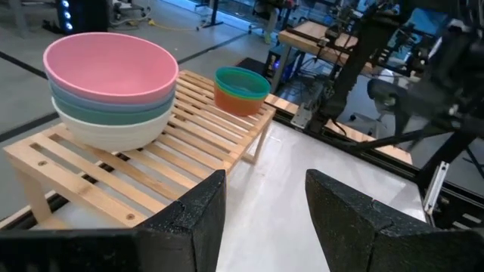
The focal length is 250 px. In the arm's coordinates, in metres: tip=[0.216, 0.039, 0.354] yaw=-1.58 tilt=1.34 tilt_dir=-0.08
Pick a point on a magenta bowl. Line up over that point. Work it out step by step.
Magenta bowl: pixel (111, 67)
Going straight down, the gripper lands: below the picture
Gap right in the picture ≈ -0.184 m
Gap up in the picture ≈ 0.264 m
Picture right, in the arm's axes = (cos(yaw), sin(yaw)) = (cos(-1.58), sin(-1.58)) = (-0.009, -1.000)
Picture up, in the arm's axes = (-sin(yaw), cos(yaw)) = (1.000, -0.009)
Move = gap right × picture right + gap up × picture up = -0.184 × (-0.009, -1.000) + 0.264 × (1.000, -0.009) = (0.266, 0.182) m
Goal = tip + move = (0.216, 0.039) + (0.266, 0.182) = (0.482, 0.221) m
Distance to move = √(0.266² + 0.182²) = 0.322 m
Lined up to begin with (within 0.02 m)? 0.322 ≥ 0.02, so no
